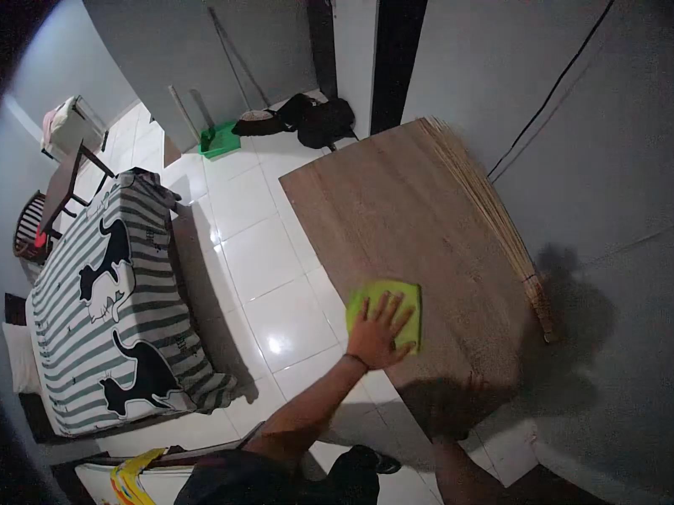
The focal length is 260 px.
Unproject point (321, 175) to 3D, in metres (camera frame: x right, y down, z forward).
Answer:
(-0.044, -0.203, 0.663)

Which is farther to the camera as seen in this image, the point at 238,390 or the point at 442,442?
the point at 238,390

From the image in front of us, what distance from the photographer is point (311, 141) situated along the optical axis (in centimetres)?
163.6

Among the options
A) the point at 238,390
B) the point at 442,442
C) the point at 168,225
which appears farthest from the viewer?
the point at 168,225

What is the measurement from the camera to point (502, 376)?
0.480 metres

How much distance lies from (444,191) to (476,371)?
457mm

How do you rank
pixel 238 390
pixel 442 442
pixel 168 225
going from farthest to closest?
pixel 168 225
pixel 238 390
pixel 442 442

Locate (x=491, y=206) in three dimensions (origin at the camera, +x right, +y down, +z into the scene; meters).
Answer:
(0.409, -0.123, 0.592)

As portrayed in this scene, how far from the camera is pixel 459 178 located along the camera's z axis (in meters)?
0.622

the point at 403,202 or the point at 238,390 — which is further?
the point at 238,390

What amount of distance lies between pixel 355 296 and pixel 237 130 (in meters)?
1.770

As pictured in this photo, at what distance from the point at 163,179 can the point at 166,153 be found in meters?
0.283

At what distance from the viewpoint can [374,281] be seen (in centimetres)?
56.8

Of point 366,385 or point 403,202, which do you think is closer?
point 403,202

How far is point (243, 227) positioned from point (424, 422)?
142.2 centimetres

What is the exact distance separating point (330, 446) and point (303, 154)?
1.747 m

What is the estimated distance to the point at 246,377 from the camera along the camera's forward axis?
122.3 centimetres

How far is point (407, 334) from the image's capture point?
1.734 feet

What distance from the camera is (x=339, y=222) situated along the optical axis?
616mm

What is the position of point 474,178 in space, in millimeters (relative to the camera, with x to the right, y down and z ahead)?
(375, -206, 622)

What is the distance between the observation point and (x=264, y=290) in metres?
1.393

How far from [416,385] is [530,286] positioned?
37.6 cm

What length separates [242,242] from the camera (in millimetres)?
1488
